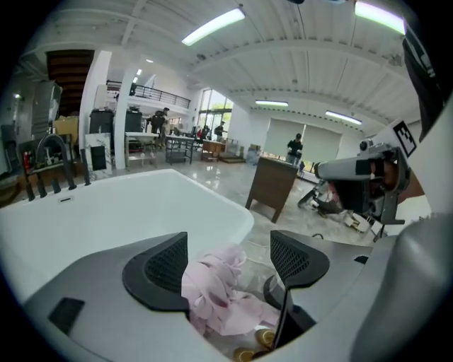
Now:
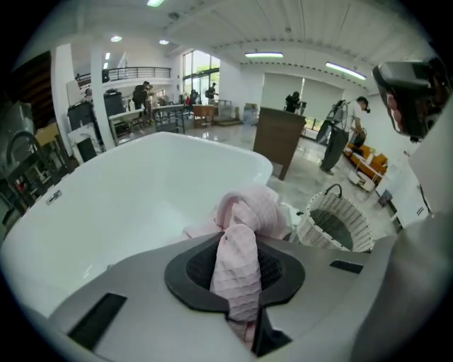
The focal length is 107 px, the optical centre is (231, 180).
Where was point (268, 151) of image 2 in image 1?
[263, 195]
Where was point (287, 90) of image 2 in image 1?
[290, 135]
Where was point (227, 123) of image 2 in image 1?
[231, 160]
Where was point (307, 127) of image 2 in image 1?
[305, 170]
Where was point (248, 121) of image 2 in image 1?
[251, 161]
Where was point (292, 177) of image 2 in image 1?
[284, 219]
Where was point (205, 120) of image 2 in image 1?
[212, 155]
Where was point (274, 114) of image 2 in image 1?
[270, 164]
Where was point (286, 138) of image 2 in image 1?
[280, 185]
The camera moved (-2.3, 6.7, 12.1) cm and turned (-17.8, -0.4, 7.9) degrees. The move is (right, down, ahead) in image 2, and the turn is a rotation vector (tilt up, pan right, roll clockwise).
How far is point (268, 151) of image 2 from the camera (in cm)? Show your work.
Same point in image 1: (263, 195)
Lens distortion: small
Without the rotation = (263, 195) rotated by (17.8, 0.4, -7.9) degrees = (264, 157)
Parallax in y = 157 - 151 = 6 px, too small to triangulate
Estimated depth ≈ 120.3 cm
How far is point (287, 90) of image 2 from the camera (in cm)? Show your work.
Same point in image 1: (290, 135)
Lens distortion: too large to triangulate
Estimated depth ≈ 357.7 cm
